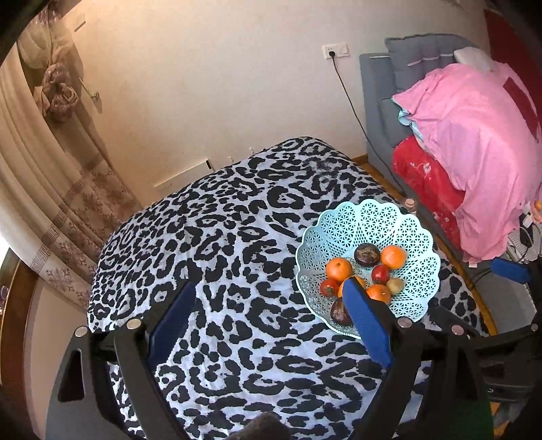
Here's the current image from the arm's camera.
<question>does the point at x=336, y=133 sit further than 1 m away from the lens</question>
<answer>yes</answer>
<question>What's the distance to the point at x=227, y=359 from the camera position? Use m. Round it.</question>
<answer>0.27 m</answer>
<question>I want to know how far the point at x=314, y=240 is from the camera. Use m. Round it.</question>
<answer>0.32 m</answer>
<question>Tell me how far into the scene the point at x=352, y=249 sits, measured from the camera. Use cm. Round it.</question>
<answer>33 cm</answer>
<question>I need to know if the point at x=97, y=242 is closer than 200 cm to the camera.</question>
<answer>yes</answer>
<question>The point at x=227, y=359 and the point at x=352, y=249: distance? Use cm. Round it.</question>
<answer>27 cm</answer>
